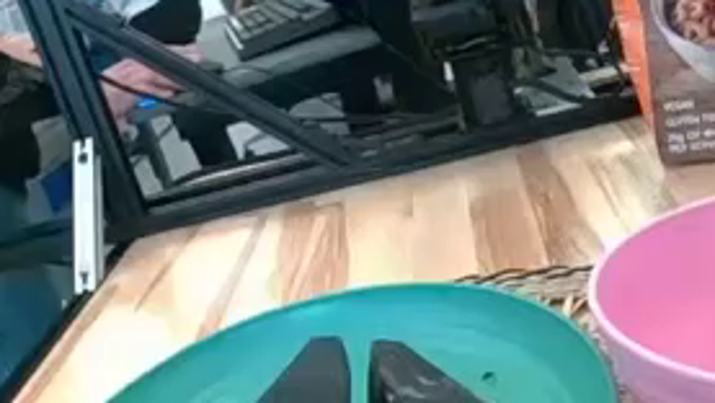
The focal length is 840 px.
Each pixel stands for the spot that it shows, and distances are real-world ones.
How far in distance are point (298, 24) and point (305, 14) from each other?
0.86 inches

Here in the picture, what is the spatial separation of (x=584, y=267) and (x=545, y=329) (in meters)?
0.132

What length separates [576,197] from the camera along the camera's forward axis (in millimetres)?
632

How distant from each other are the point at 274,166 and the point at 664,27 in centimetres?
40.9

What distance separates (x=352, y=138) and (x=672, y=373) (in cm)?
59.4

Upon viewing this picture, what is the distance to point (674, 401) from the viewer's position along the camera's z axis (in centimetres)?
28.1

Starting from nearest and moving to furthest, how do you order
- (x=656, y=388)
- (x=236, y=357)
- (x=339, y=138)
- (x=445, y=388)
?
(x=445, y=388) → (x=656, y=388) → (x=236, y=357) → (x=339, y=138)

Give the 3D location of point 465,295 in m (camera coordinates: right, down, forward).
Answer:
(0.055, 0.049, 0.436)

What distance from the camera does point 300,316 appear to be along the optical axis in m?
0.463

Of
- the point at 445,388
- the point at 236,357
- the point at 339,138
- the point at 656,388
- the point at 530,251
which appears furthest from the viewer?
the point at 339,138

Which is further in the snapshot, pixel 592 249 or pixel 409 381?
pixel 592 249

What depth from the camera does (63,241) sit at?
2.865 feet

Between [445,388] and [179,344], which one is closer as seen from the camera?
[445,388]

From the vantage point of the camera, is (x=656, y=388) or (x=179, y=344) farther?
(x=179, y=344)

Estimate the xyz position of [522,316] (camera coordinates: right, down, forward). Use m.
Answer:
(0.079, 0.056, 0.411)

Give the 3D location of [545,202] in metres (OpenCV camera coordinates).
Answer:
(0.140, 0.002, 0.643)

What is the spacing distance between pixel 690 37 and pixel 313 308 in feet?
1.123

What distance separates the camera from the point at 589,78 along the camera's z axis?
2.707ft

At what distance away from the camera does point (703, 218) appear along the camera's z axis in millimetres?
366

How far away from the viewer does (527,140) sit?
2.581 ft

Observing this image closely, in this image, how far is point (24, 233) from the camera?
2.944ft

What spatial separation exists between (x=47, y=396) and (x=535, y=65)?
52.7cm

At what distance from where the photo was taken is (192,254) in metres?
0.754
